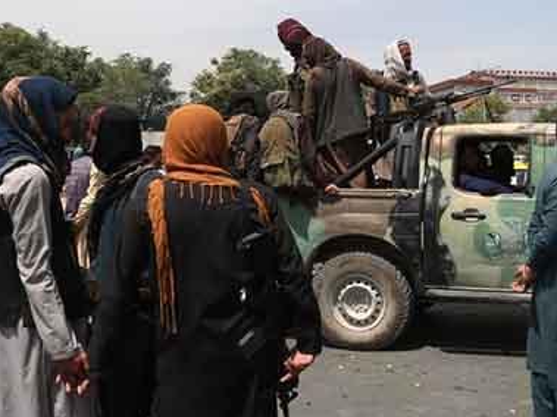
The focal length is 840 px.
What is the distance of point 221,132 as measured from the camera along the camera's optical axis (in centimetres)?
314

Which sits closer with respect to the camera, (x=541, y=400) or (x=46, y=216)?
(x=46, y=216)

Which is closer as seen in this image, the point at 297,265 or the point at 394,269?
the point at 297,265

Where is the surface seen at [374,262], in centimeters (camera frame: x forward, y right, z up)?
(701, 80, -45)

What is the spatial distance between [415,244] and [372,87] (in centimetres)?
149

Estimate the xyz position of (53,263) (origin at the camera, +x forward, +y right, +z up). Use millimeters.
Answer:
(3388, -859, -213)

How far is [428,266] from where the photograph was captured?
6.83 meters

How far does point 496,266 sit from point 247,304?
402 cm

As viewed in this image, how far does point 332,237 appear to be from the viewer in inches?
280

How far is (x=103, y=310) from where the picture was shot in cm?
321

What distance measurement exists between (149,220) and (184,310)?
0.34 metres

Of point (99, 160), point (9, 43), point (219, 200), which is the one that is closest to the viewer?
point (219, 200)

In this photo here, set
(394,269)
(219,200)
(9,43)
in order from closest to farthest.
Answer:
1. (219,200)
2. (394,269)
3. (9,43)

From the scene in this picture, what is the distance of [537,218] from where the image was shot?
14.5ft

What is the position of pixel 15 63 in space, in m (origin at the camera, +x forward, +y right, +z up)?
(62.16, -18.34, 10.18)

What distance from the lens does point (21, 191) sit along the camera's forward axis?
3.26 metres

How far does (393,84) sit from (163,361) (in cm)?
480

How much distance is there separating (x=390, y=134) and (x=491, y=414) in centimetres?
311

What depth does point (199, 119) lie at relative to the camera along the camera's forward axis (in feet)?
10.1

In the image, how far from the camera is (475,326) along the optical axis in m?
8.04

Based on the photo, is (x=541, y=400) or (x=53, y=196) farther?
(x=541, y=400)

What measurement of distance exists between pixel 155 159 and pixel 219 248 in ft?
5.00

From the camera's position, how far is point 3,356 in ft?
11.3
